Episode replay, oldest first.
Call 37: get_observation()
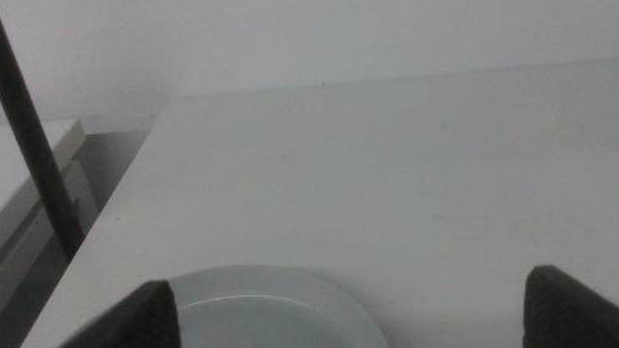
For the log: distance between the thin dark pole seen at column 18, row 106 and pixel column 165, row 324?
Around 0.338m

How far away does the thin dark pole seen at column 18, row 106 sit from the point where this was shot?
Around 0.395m

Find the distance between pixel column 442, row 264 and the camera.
Around 0.353m

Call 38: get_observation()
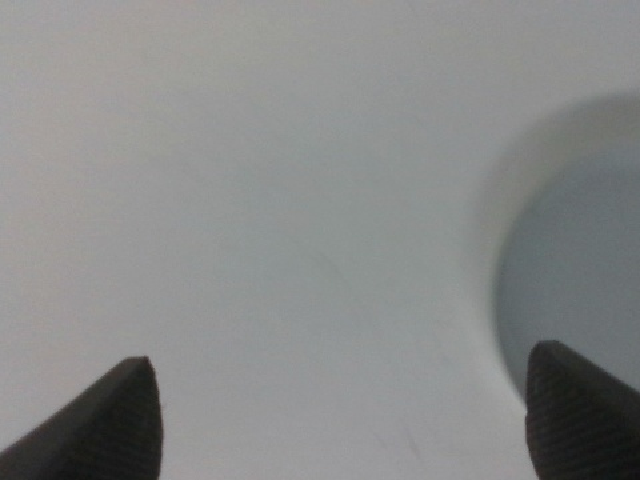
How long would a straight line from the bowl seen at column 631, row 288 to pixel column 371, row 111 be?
Around 0.185m

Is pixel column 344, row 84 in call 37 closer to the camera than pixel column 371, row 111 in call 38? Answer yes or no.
No

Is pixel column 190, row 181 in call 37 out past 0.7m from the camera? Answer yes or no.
No

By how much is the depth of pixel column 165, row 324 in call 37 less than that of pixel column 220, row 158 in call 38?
0.254m

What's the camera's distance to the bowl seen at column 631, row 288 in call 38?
Around 0.348m

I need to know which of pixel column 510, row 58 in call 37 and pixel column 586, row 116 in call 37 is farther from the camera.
Pixel column 510, row 58 in call 37

